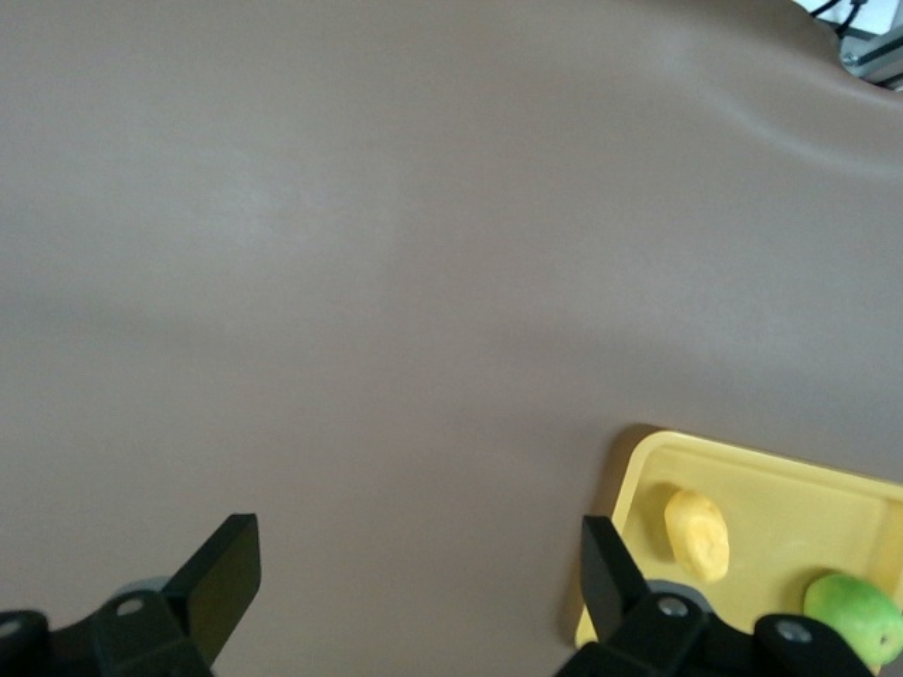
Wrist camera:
### If you nudge a selection box from the yellow potato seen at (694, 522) to the apple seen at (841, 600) on this image using arrow keys, do you press right or left?
[A] right [B] left
A

### Two claims: the apple is to the left of the yellow potato, or the apple is to the right of the yellow potato, from the camera's view. Which direction appears in the true claim: left or right?
[A] right [B] left
A

### If the tray seen at (804, 521) were slid sideways to the nearer side edge of the photo, which edge would it reach, left or right?
[A] left [B] right
B

### Would the tray seen at (804, 521) be cut away before the middle if you cropped the photo bit by bit from its right side?
[A] no [B] yes
B

